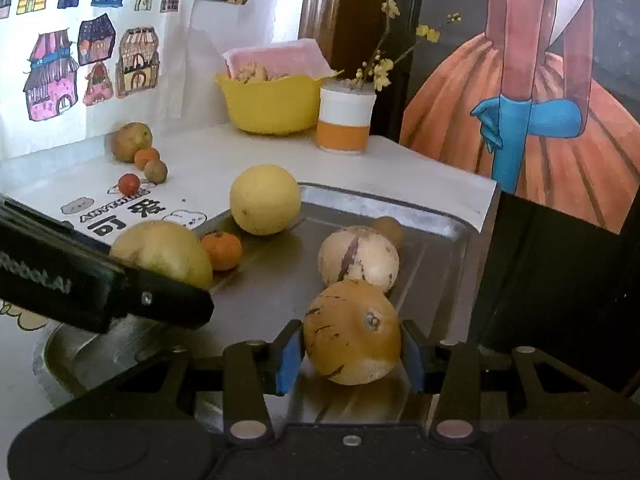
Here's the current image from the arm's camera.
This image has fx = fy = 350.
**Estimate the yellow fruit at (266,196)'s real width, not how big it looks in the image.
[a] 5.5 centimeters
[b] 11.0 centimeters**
a

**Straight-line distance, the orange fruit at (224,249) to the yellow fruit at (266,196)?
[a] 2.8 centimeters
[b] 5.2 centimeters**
b

